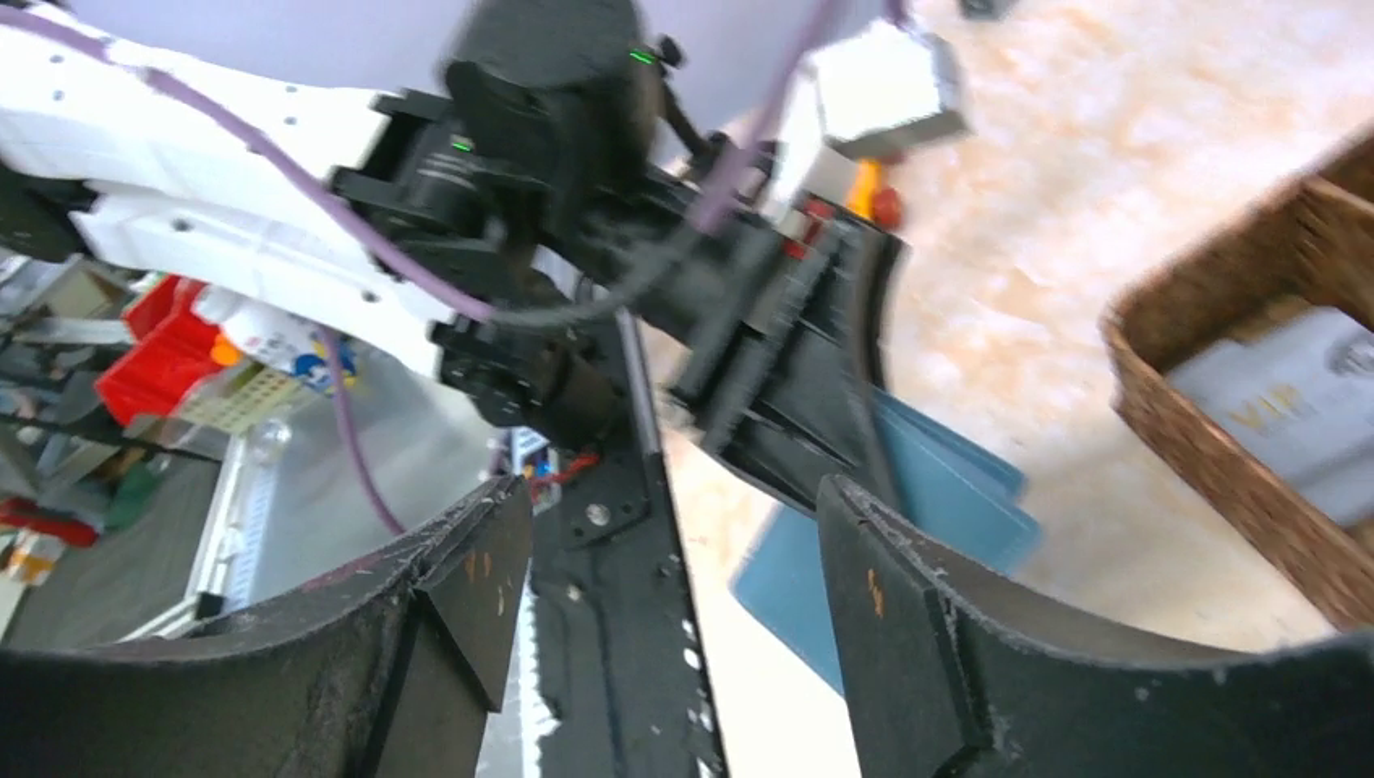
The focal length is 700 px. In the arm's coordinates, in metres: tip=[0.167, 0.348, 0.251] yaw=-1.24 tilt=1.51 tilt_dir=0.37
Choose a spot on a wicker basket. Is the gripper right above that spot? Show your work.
Wicker basket: pixel (1295, 250)
Spot straight below the gripper: (945, 707)
Gap right in the image ≈ 0.194 m
Gap up in the image ≈ 0.154 m
Image right, in the arm's axes = (cos(yaw), sin(yaw)) = (cos(-1.24), sin(-1.24)) = (0.325, -0.946)
Image up, in the arm's axes = (-sin(yaw), cos(yaw)) = (0.946, 0.325)
Move = gap right × image right + gap up × image up = 0.194 × (0.325, -0.946) + 0.154 × (0.946, 0.325) = (0.209, -0.133) m
Goal = tip + move = (0.167, 0.348) + (0.209, -0.133) = (0.376, 0.215) m
Length of the move = √(0.209² + (-0.133)²) = 0.248 m
Lined up (within 0.02 m)? 0.248 ≥ 0.02, so no
